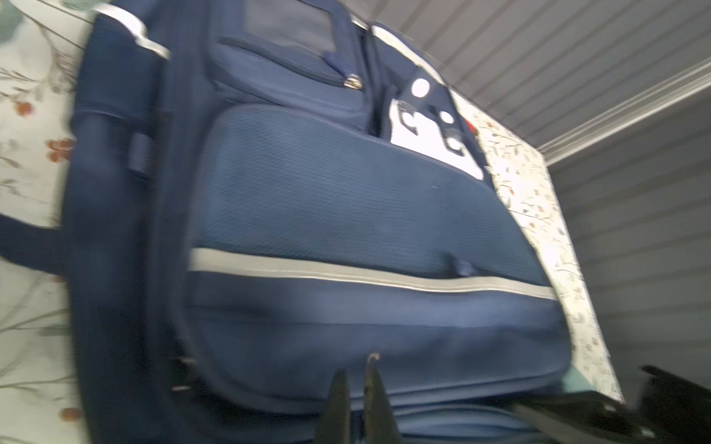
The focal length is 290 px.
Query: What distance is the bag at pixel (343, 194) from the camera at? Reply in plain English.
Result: Maybe 16.6 centimetres.
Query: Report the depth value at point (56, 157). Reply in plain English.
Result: Depth: 18.4 centimetres.
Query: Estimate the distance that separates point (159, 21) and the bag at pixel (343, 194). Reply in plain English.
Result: roughly 18.0 centimetres
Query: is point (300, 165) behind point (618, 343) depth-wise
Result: No
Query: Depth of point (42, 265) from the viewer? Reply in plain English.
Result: Close to 16.5 centimetres.
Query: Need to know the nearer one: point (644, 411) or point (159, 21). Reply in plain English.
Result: Should be point (644, 411).
